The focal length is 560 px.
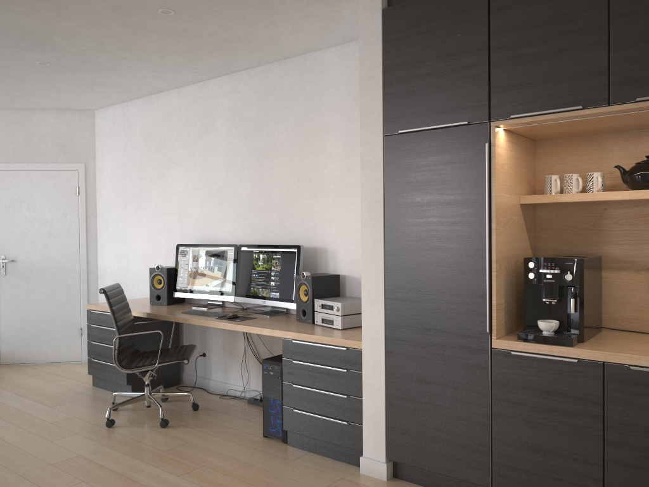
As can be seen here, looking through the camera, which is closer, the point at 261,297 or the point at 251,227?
the point at 261,297

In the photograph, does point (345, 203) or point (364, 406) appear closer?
point (364, 406)

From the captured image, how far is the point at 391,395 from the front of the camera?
3081 millimetres

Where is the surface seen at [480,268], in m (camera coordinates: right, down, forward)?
(0.76, 0.12, 2.75)

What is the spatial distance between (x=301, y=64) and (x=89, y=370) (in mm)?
3258

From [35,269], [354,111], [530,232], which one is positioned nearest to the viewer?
[530,232]

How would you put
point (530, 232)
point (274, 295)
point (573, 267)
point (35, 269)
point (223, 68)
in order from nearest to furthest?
point (573, 267) → point (530, 232) → point (274, 295) → point (223, 68) → point (35, 269)

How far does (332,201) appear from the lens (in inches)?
160

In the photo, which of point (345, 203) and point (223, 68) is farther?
point (223, 68)

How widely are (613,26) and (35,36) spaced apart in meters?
3.46

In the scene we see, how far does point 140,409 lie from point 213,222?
1628 mm

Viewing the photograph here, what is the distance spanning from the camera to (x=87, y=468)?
331cm

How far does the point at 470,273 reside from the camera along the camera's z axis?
2783mm

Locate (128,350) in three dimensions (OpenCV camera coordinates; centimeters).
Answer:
(-149, 82, 427)

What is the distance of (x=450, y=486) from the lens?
293 cm

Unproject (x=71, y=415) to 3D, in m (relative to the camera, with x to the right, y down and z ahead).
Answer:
(-1.92, 1.31, 4.28)

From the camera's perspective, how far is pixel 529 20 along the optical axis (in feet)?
8.45

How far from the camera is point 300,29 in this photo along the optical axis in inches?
144

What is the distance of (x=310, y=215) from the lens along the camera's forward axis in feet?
13.7

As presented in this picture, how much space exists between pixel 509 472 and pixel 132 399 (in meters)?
2.74

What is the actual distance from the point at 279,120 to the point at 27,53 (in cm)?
189

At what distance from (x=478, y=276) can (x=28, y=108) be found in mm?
5212

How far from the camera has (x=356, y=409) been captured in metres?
3.23
